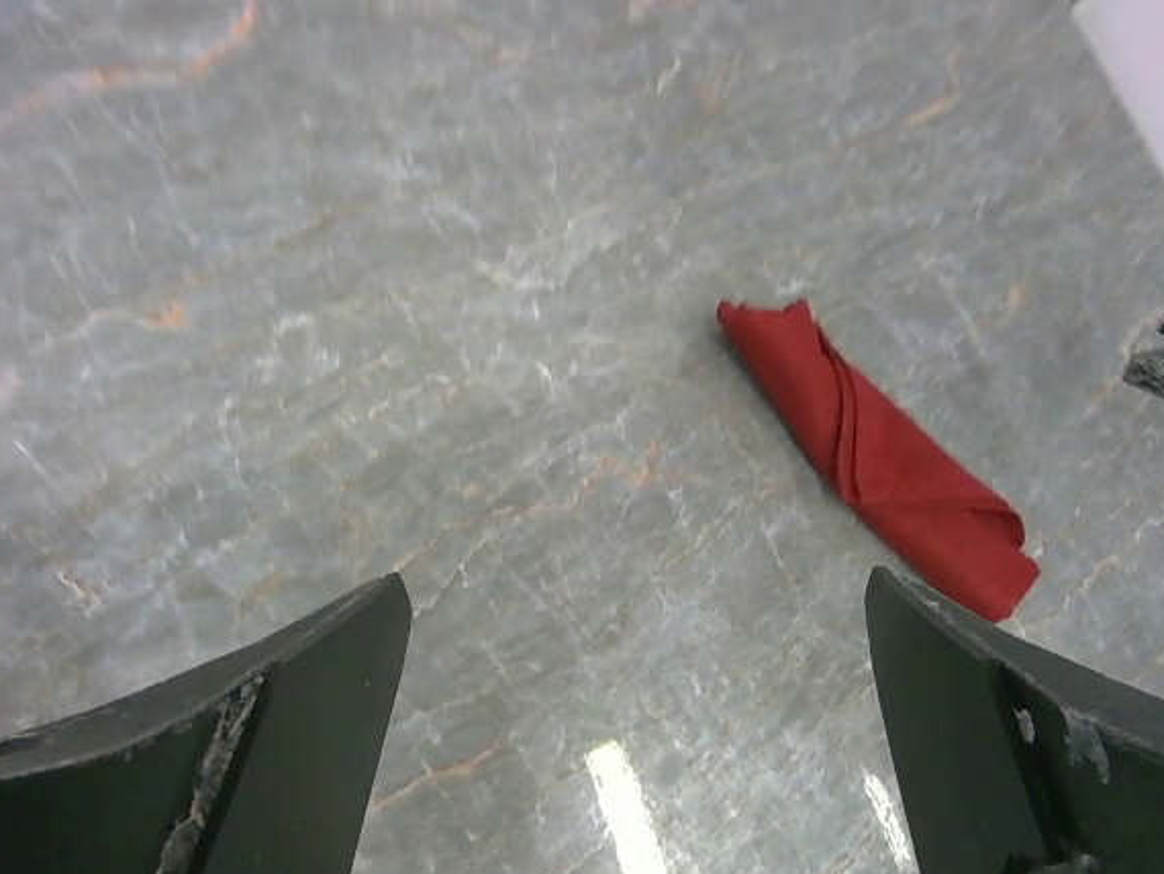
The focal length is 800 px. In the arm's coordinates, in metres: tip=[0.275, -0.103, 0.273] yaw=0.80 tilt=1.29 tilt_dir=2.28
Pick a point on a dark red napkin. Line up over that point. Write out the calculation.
Dark red napkin: at (922, 501)
Spot straight below the gripper: (470, 737)
Error right in the picture ≈ 0.246 m
Error up in the picture ≈ 0.137 m
Picture right, in the arm's axes = (cos(yaw), sin(yaw)) = (cos(0.80), sin(0.80)) = (0.697, 0.717)
Picture up, in the arm's axes = (-sin(yaw), cos(yaw)) = (-0.717, 0.697)
Move = error right * picture right + error up * picture up = 0.246 * (0.697, 0.717) + 0.137 * (-0.717, 0.697) = (0.073, 0.272) m
Goal = tip + move = (0.275, -0.103) + (0.073, 0.272) = (0.348, 0.169) m
Length of the move = sqrt(0.073^2 + 0.272^2) = 0.282 m
Lined up before moving (within 0.02 m)? 0.282 >= 0.02, so no
